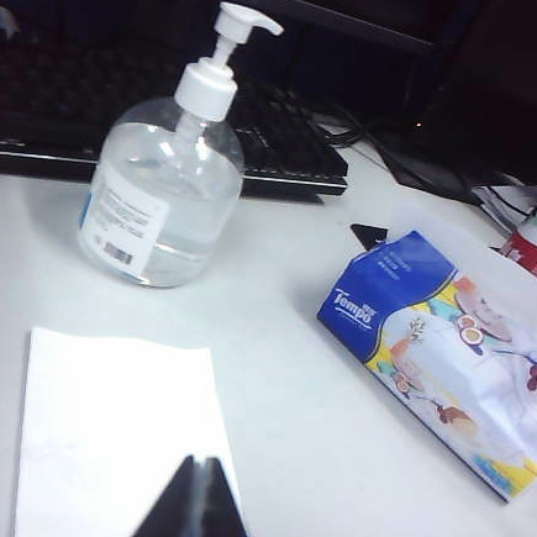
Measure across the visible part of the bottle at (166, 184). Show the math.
Real size ~ 16.4 cm
Edges: (135, 283), (224, 3)
Size in pixels = sqrt((224 - 135)**2 + (283 - 3)**2) = 294 px
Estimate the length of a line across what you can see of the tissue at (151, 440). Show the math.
Real size ~ 9.5 cm
Edges: (21, 431), (228, 446)
Size in pixels = sqrt((228 - 21)**2 + (446 - 431)**2) = 208 px
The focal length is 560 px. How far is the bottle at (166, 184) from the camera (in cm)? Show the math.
Distance = focal length * real size / size in pixels = 560 * 16.4 / 294 = 31.2 cm
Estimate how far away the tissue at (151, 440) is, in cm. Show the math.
Distance = focal length * real size / size in pixels = 560 * 9.5 / 208 = 25.6 cm
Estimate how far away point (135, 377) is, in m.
0.29
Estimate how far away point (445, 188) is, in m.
0.69
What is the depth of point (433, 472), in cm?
32.0
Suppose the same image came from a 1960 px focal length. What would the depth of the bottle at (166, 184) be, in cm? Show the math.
Distance = focal length * real size / size in pixels = 1960 * 16.4 / 294 = 109.3 cm
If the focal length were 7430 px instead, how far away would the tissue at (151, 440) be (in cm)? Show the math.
Distance = focal length * real size / size in pixels = 7430 * 9.5 / 208 = 339.4 cm
